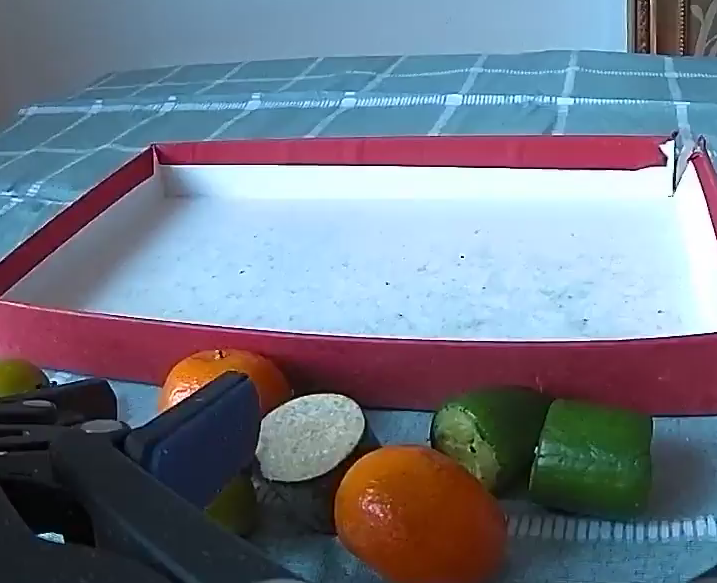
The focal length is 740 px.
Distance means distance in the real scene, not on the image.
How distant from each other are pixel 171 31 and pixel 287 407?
860 millimetres

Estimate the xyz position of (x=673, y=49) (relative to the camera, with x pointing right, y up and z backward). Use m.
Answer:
(0.393, 0.304, -0.848)

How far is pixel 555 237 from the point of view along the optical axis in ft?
1.163

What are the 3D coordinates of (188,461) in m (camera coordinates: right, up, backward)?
(-0.026, -0.025, -0.107)

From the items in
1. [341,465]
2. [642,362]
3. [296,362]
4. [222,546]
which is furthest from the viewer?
[296,362]

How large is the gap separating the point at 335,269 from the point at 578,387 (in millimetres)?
149

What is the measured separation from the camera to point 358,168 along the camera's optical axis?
0.416 m

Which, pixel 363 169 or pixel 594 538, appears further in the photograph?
pixel 363 169

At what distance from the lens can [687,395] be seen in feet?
0.746

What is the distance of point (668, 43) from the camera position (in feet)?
2.771

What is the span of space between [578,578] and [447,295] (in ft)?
0.525

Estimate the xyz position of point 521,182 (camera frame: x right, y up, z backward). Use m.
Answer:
(0.087, 0.058, -0.392)

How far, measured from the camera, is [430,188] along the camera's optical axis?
406mm

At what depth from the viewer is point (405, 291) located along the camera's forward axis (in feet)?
1.085

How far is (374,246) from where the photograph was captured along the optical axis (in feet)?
1.209

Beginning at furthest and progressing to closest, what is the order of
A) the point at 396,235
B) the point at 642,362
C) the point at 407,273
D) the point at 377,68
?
the point at 377,68, the point at 396,235, the point at 407,273, the point at 642,362

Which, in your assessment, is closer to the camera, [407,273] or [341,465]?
[341,465]

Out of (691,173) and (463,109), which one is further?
(463,109)

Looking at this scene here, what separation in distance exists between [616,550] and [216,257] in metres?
0.250

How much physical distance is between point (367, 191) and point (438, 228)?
5.8cm

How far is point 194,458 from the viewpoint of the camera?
0.357 feet

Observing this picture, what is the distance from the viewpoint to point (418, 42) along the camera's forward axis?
3.065ft

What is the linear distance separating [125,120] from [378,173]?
13.08 inches
